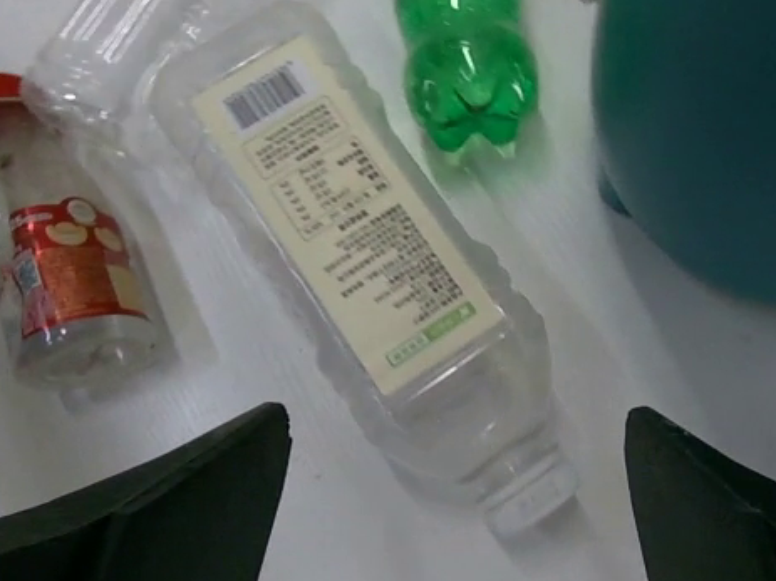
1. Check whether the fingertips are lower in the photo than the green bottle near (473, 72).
Yes
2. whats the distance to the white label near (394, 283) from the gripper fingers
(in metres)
0.097 m
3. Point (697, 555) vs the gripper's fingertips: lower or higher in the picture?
Lower
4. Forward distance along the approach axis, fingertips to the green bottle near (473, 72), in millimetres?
189 mm
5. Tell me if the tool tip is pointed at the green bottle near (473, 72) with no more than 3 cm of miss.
Yes
